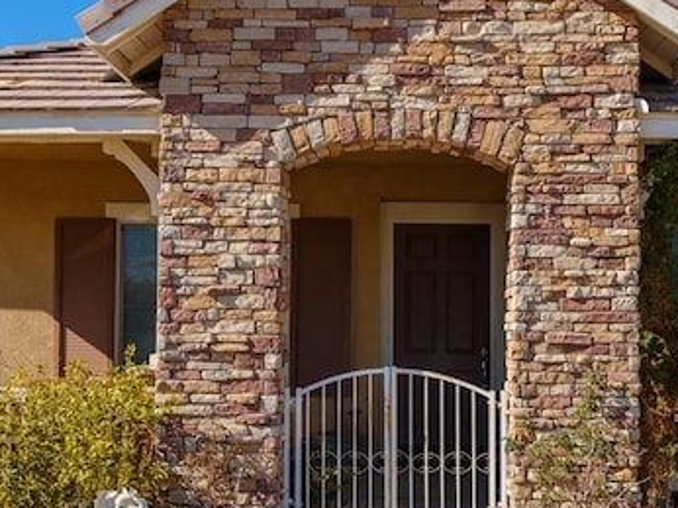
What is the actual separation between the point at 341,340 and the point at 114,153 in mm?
3175

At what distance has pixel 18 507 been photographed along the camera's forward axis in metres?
6.50

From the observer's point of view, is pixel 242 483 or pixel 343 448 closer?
pixel 242 483

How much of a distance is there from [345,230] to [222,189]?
8.89 feet

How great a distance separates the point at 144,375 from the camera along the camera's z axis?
290 inches

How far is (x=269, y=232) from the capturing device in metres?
7.07

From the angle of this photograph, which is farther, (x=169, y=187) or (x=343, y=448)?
(x=343, y=448)

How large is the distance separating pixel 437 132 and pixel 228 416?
284cm

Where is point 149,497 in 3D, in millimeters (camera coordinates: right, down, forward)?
(-1480, 1915, 6933)

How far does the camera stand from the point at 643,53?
24.1 feet

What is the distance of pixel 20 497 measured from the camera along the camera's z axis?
651 centimetres

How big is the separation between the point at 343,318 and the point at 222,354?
263cm

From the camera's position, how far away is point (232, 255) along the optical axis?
7079 mm

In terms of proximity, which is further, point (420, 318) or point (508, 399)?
point (420, 318)

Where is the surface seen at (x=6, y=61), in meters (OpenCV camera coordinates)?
(-3.29, -1.91, 8.97)

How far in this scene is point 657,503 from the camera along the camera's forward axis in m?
6.93

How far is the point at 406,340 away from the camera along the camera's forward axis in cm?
985

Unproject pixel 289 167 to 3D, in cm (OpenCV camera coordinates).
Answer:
(-40, -71, 718)

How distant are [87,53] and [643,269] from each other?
5976mm

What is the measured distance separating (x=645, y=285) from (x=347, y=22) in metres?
3.27

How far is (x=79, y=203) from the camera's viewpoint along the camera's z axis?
31.6ft
